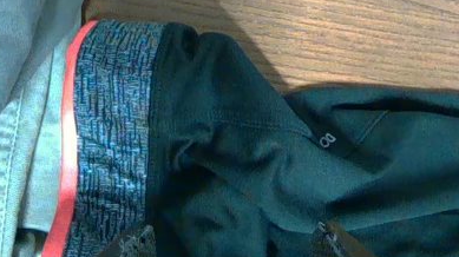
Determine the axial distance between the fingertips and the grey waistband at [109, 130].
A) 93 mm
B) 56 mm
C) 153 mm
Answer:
A) 93 mm
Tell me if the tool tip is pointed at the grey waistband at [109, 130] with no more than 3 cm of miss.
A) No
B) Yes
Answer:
A) No
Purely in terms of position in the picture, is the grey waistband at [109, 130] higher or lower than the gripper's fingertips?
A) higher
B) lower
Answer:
A) higher
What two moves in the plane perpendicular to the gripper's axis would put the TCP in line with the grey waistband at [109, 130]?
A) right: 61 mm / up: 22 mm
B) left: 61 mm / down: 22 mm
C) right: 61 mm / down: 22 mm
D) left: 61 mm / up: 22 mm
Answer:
B) left: 61 mm / down: 22 mm
